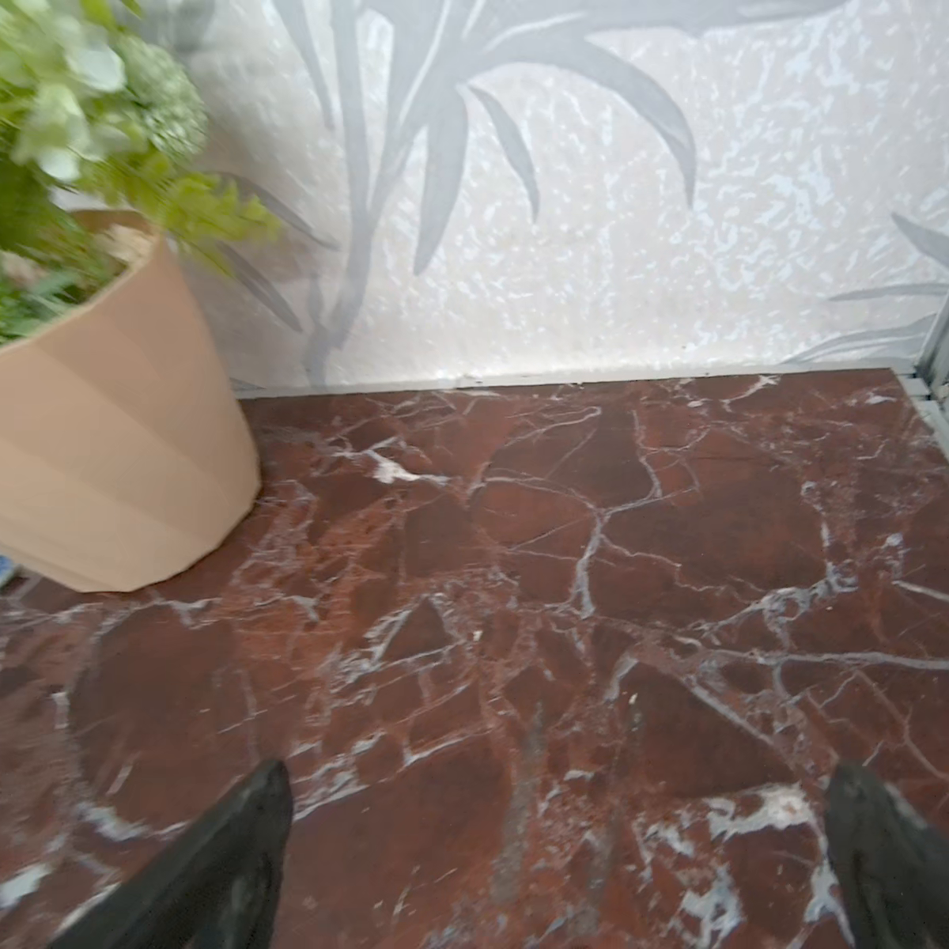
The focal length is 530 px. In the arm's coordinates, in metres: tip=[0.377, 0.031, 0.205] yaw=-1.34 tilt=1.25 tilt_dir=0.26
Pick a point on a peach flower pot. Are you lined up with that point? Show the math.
Peach flower pot: at (58, 461)
Spot straight below the gripper: (598, 940)
Gap right in the picture ≈ -0.277 m
Gap up in the picture ≈ 0.175 m
Picture right, in the arm's axes = (cos(yaw), sin(yaw)) = (cos(-1.34), sin(-1.34)) = (0.229, -0.973)
Picture up, in the arm's axes = (-sin(yaw), cos(yaw)) = (0.973, 0.229)
Move = gap right * picture right + gap up * picture up = -0.277 * (0.229, -0.973) + 0.175 * (0.973, 0.229) = (0.107, 0.310) m
New position = tip + move = (0.377, 0.031) + (0.107, 0.310) = (0.484, 0.341) m
Distance to move = sqrt(0.107^2 + 0.310^2) = 0.328 m
Lined up (within 0.02 m)? 0.328 >= 0.02, so no
